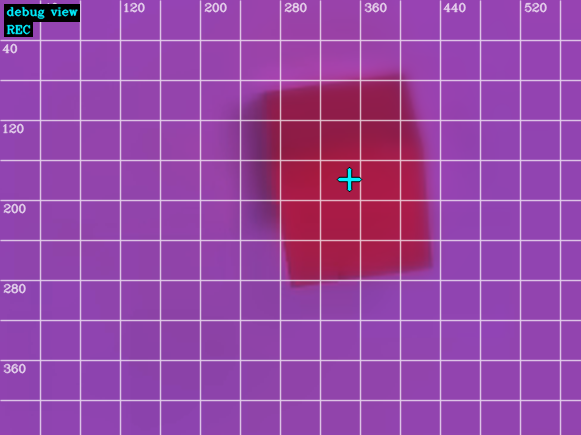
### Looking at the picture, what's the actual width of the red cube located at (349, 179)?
3.4 cm

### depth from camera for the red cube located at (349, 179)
26.5 cm

